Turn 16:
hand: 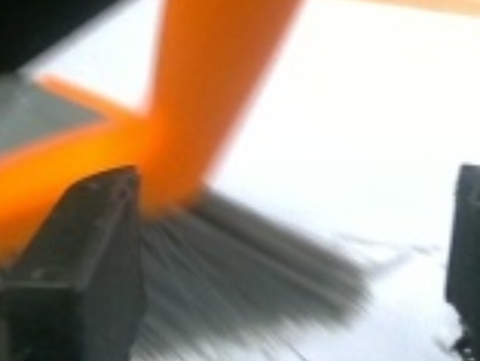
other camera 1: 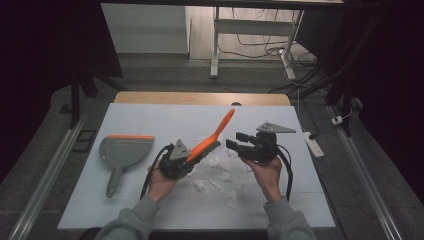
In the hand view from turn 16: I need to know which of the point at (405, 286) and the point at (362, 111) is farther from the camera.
point at (362, 111)
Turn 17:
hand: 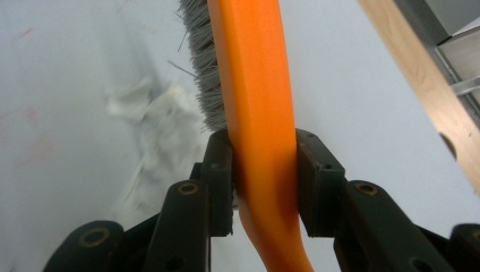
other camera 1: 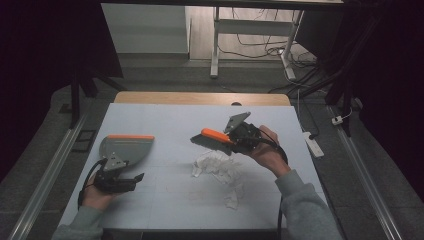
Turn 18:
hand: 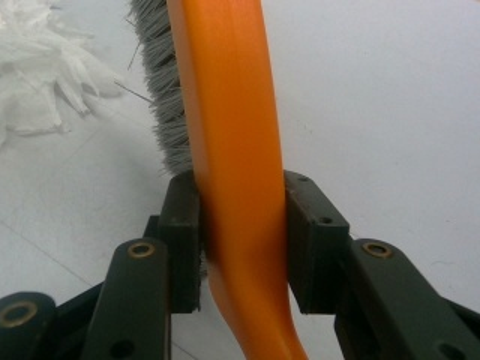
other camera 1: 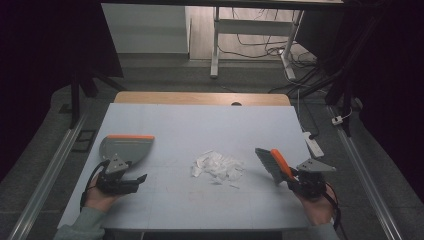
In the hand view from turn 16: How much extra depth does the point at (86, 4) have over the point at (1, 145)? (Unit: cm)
19.5
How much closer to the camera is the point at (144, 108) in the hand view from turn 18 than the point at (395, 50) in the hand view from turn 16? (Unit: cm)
21.7
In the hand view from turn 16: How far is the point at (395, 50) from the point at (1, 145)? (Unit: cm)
29.4
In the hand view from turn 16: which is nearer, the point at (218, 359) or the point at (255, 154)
point at (218, 359)
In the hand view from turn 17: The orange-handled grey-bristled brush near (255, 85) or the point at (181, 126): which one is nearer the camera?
orange-handled grey-bristled brush near (255, 85)
